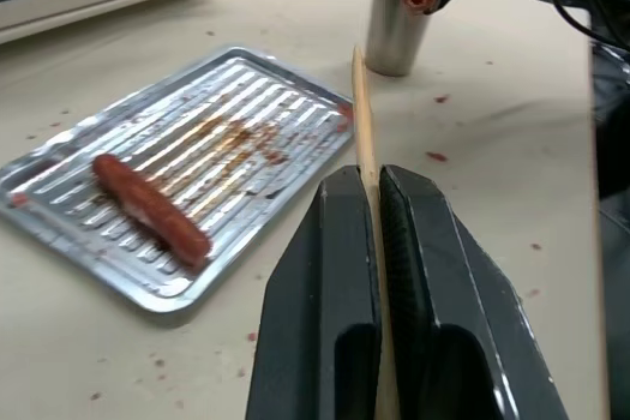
### Which direction, left or right in the image, do you nudge the reddish-brown sausage at (141, 199) to move it farther from the wooden skewer at (387, 382)?
left

### If your backpack had only a little room left, which would be harder to squeeze in: the reddish-brown sausage at (141, 199) or the shallow ribbed silver tray at (234, 132)?
the shallow ribbed silver tray

### To widen the gap between the reddish-brown sausage at (141, 199) and the cup at (397, 30) by moving only the reddish-brown sausage at (141, 199), should it be shoved left or right in the image?
left

### Suppose the picture is drawn on a screen starting at its bottom row. Which shows up first, the wooden skewer at (387, 382) or the cup at (397, 30)?
the wooden skewer

### If a function returns true when its first argument is farther from the camera, does `check(the wooden skewer at (387, 382), the cup at (397, 30))` return true?
no

### If the image were displayed upside down on a monitor, which of the reddish-brown sausage at (141, 199) or the cup at (397, 30) would a viewer see further down the screen?
the cup

